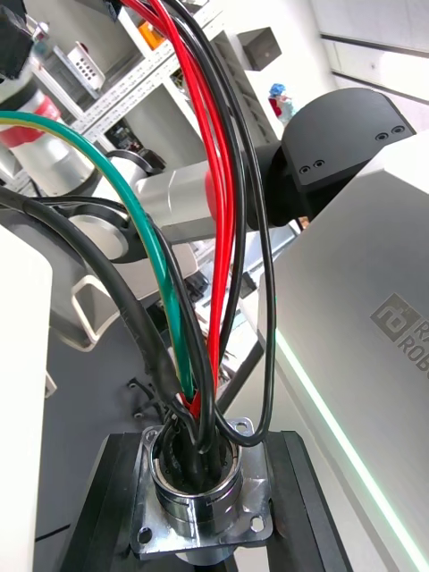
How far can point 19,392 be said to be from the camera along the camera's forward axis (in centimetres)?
59.3

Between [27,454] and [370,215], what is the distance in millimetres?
589

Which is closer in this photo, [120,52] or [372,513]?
[372,513]

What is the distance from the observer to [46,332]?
0.768m

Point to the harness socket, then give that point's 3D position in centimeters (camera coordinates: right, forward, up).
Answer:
[200,490], at (-0.3, 8.7, -5.2)

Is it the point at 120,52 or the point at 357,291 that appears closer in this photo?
the point at 357,291

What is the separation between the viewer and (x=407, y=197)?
17.0cm

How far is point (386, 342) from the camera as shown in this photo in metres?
0.157

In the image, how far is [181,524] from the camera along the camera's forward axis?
0.280 ft

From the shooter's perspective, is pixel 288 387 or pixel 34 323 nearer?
pixel 288 387

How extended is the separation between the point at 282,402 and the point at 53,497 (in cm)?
124.5

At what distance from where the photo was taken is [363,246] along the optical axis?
18.1 cm

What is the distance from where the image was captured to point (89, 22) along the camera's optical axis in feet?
6.496

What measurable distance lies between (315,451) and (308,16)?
9.262ft

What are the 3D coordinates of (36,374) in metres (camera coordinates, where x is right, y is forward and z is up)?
(-0.330, 0.656, -0.169)

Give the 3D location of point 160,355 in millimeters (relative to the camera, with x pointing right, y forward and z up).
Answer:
(-12, 85, -17)

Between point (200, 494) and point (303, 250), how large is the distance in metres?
0.160

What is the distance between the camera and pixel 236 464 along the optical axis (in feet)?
0.303
